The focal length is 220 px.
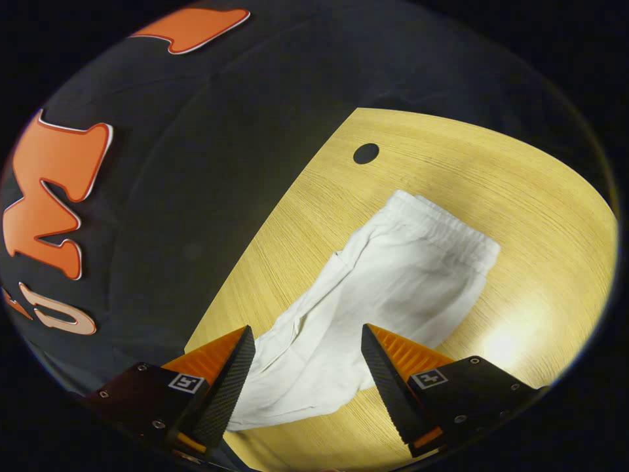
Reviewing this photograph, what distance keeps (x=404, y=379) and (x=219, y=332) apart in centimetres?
60.2

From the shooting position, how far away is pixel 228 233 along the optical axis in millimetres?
499

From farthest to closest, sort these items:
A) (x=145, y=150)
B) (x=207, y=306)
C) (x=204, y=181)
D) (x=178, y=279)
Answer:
(x=207, y=306), (x=178, y=279), (x=204, y=181), (x=145, y=150)

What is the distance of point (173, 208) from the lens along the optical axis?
1.158 ft

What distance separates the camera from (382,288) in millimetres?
265

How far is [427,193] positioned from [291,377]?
41.0 cm

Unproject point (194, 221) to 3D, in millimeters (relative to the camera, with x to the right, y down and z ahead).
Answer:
(-265, -39, 408)

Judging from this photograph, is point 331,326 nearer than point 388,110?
Yes

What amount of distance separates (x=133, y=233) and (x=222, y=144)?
10.89 inches

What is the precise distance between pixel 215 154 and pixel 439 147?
0.414m

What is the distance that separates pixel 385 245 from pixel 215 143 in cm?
36.4

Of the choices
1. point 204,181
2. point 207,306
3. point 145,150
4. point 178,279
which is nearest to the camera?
point 145,150

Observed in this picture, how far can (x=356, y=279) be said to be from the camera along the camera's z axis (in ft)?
0.995

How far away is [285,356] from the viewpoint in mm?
312

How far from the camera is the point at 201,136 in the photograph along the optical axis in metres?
0.305

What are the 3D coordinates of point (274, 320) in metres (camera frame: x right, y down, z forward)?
(-0.079, 0.192, 0.385)

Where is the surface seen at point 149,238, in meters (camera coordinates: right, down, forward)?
(-0.352, 0.003, 0.348)

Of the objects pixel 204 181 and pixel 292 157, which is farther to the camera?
pixel 292 157

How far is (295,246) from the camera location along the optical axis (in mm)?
430

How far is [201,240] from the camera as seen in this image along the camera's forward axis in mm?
455

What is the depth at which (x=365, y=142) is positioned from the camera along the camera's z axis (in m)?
0.414

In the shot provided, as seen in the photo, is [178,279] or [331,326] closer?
[331,326]

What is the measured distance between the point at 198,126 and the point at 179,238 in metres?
0.281
